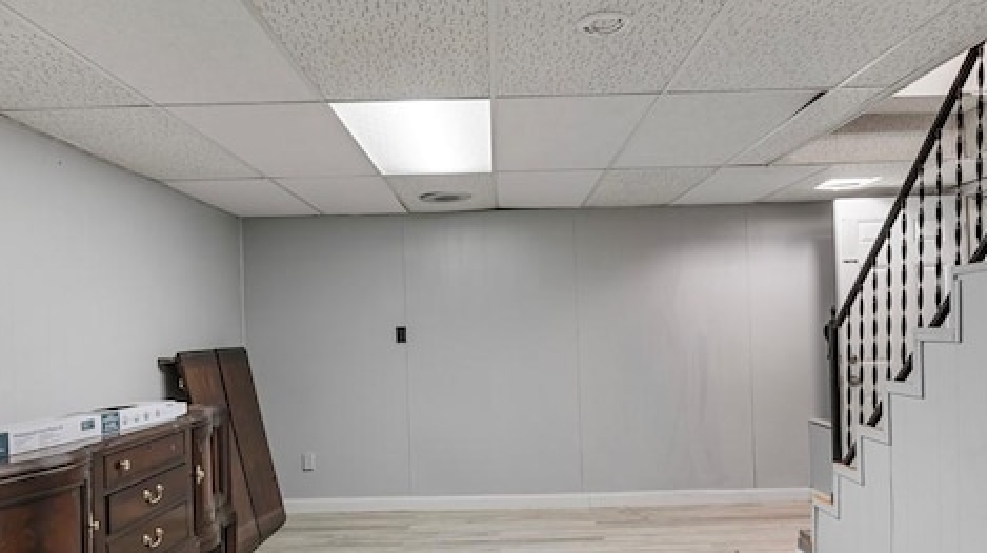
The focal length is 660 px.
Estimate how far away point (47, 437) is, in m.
2.090
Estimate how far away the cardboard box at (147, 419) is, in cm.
255.3
